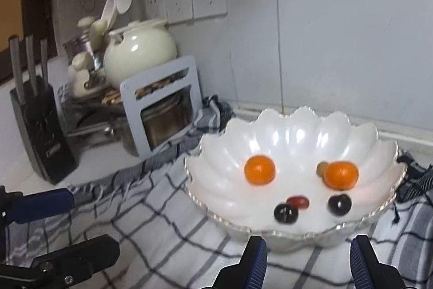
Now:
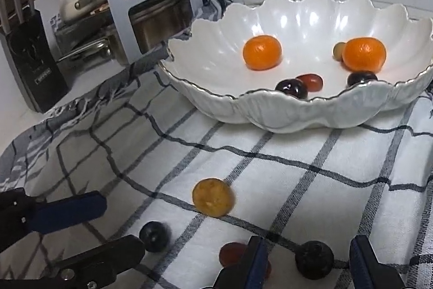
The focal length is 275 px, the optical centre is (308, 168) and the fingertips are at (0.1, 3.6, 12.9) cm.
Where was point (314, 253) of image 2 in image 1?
out of view
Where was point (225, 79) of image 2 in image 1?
[231, 193]
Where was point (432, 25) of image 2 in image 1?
[396, 147]
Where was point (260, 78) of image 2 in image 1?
[259, 193]
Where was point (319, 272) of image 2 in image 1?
out of view
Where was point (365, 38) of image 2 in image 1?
[343, 161]
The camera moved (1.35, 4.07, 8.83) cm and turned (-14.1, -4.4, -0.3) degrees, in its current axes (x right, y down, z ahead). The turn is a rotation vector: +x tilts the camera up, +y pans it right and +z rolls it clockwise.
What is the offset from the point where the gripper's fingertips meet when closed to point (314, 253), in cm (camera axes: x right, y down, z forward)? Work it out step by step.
Same point in image 1: out of view, so can't triangulate
Estimated depth ≈ 14.7 cm
Right of the camera ≈ 0.3 cm
Down from the camera ≈ 4.7 cm
From the fingertips = (right, down, depth) - fingertips = (0.3, 4.7, 14.7) - (0.1, 3.6, 12.9) = (0.2, 1.1, 1.8) cm
Between the fingers? maybe
